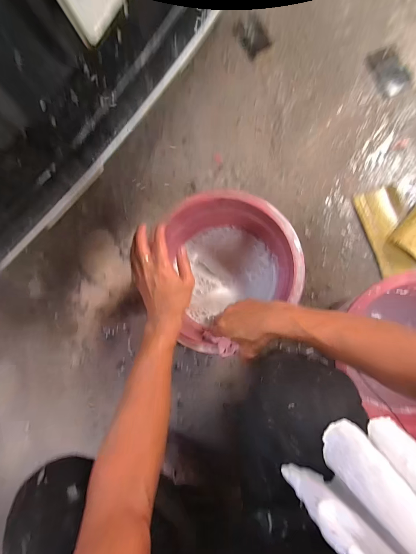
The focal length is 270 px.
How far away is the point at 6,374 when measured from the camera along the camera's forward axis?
76.2 cm

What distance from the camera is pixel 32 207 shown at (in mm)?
381

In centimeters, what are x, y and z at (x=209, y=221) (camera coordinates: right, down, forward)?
(0.3, -11.1, 53.9)

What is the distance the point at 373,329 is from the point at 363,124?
0.585m

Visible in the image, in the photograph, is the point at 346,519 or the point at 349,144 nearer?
the point at 346,519

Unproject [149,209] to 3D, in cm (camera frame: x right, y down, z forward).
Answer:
(-15.8, -18.4, 72.2)

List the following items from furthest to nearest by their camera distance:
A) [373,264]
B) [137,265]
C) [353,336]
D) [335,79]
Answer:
[335,79], [373,264], [137,265], [353,336]

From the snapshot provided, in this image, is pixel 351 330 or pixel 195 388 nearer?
pixel 351 330

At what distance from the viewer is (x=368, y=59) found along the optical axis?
2.233 ft

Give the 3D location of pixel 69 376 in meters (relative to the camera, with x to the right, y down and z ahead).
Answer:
(-0.373, 0.269, 0.719)

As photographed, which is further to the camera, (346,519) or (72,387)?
(72,387)

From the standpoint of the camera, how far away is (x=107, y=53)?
31.2 centimetres

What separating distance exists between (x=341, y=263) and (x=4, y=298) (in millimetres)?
893

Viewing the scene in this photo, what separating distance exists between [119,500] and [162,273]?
10.48 inches

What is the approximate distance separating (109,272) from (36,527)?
521mm

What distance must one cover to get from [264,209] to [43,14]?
1.139 ft

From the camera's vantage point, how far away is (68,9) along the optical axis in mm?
206

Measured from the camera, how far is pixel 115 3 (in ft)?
0.765

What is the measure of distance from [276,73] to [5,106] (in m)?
0.694

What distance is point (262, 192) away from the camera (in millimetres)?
680

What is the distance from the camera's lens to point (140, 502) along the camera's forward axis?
0.284 m

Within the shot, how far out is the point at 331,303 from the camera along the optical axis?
2.074 ft

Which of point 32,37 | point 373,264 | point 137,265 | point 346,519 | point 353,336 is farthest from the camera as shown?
point 373,264
